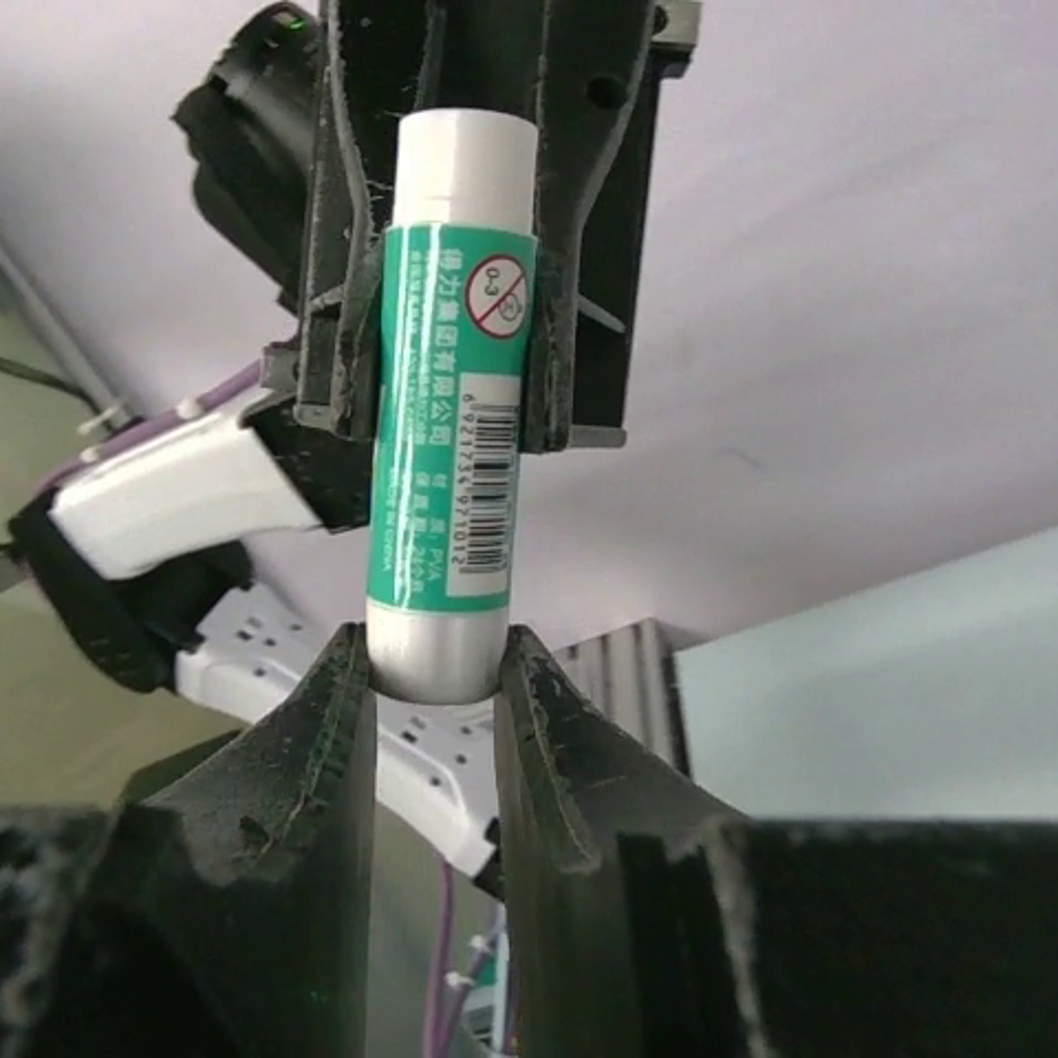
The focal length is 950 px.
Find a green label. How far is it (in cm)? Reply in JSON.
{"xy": [457, 281], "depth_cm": 11.1}
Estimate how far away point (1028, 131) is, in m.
0.577
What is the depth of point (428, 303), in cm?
11.1
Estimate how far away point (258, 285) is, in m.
0.664
